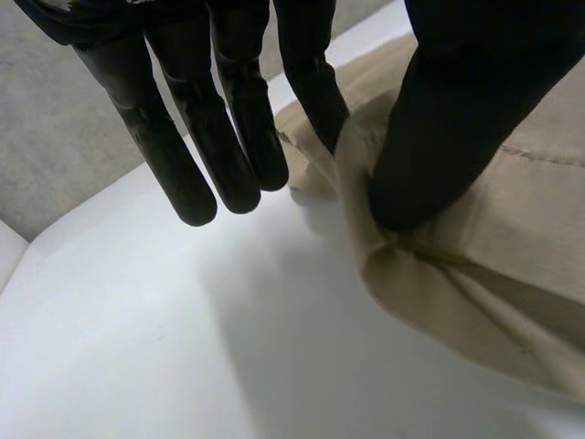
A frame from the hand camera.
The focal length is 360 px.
- Which is further off, the point at (x=19, y=127) or the point at (x=186, y=365)?
- The point at (x=19, y=127) is the farther one.
- If I drew a straight line from the point at (x=19, y=127) to the point at (x=248, y=329), how long would it be?
- About 534 mm, straight-line.
- Please verify whether the lens is less than 1000 mm from the point at (x=62, y=53). Reply YES or NO.
- YES
- Range to the point at (x=248, y=329)?
- The point at (x=248, y=329) sits about 184 mm away.
- Please tell me whether the point at (x=122, y=153) or the point at (x=413, y=353) is farther from the camera.
- The point at (x=122, y=153) is further away.
- Find the depth of the point at (x=109, y=259).
- Looks like 341 mm.
